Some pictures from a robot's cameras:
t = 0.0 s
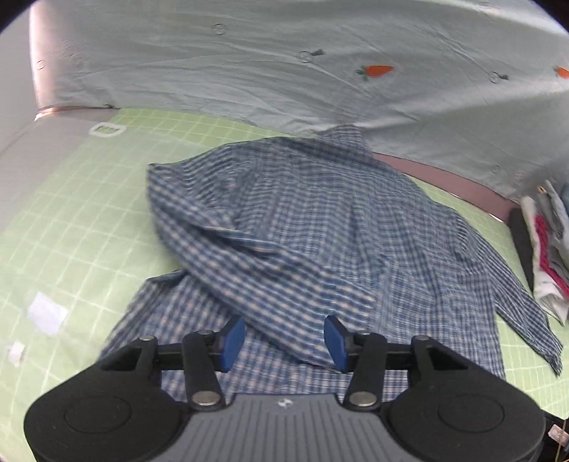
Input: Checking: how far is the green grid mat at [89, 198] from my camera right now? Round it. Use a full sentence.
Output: The distance between the lens and the green grid mat at [89, 198] is 12 in.
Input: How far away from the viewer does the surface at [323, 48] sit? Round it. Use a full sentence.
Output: In this image, the depth of the surface at [323, 48] is roughly 15 in.
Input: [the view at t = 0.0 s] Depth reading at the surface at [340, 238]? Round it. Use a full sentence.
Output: The surface at [340, 238] has a depth from the camera of 14 in.
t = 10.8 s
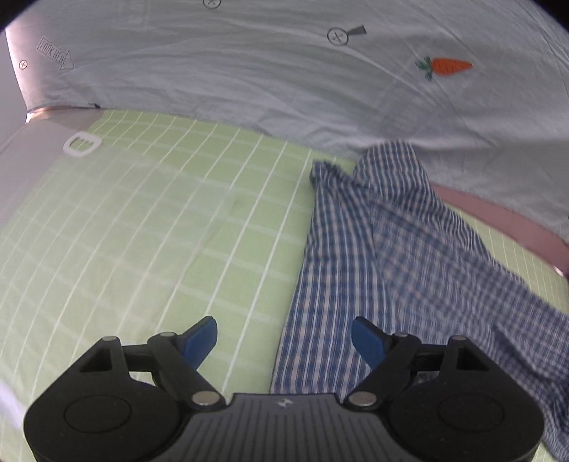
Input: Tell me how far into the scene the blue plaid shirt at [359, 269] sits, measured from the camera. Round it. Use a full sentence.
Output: From the look of it, the blue plaid shirt at [359, 269] is 9 in from the camera.
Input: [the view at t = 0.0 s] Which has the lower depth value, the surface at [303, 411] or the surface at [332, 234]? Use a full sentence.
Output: Of the surface at [303, 411] and the surface at [332, 234], the shallower in depth is the surface at [303, 411].
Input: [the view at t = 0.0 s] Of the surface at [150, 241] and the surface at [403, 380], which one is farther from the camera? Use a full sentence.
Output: From the camera's viewpoint, the farther of the surface at [403, 380] and the surface at [150, 241] is the surface at [150, 241].
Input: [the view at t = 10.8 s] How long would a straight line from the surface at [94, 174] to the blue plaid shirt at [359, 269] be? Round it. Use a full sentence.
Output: As the crow flies, the surface at [94, 174] to the blue plaid shirt at [359, 269] is 15 in.
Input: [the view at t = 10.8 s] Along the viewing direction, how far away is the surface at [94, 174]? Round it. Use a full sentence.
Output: Measured from the camera, the surface at [94, 174] is 12 in away.
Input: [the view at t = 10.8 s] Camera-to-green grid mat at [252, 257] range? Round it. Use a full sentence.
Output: The image puts the green grid mat at [252, 257] at a depth of 11 in.
